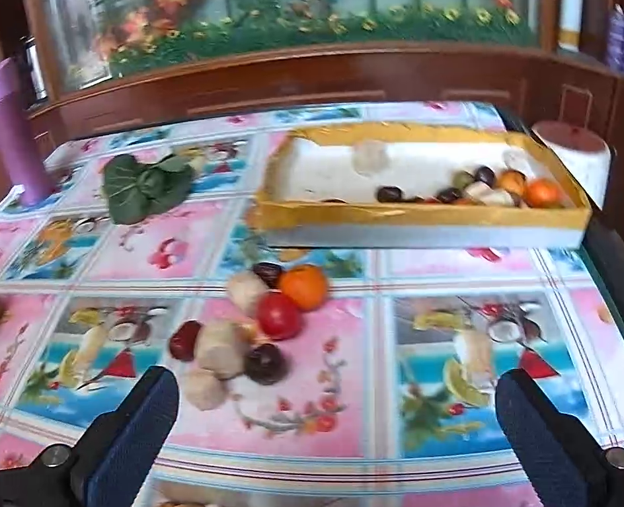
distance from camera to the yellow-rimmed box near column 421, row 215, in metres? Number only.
0.304

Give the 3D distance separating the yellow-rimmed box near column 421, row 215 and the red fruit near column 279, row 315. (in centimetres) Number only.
13.3

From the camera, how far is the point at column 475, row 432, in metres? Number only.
0.203

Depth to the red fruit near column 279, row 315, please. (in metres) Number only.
0.265

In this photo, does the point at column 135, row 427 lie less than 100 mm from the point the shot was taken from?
yes

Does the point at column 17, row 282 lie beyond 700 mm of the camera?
no

